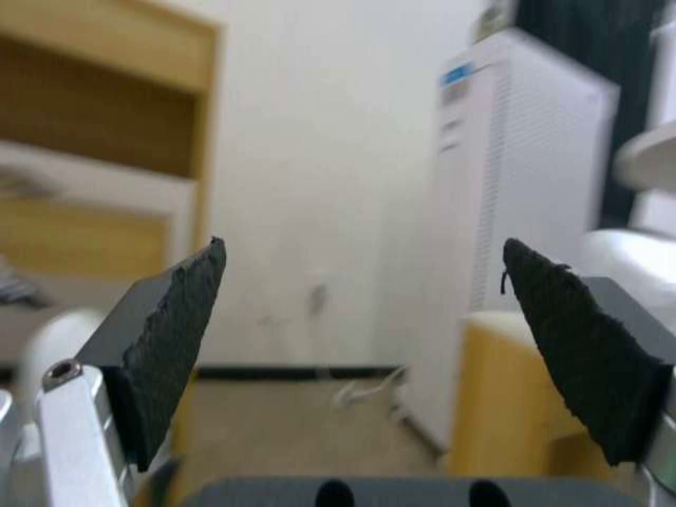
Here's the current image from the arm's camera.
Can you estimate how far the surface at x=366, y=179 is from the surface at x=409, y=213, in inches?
11.1
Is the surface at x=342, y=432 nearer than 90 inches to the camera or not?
Yep.
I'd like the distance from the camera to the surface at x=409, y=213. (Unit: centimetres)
171.2
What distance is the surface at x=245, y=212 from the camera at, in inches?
54.0
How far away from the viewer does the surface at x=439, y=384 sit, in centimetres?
114.3
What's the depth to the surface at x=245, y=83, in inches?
52.6
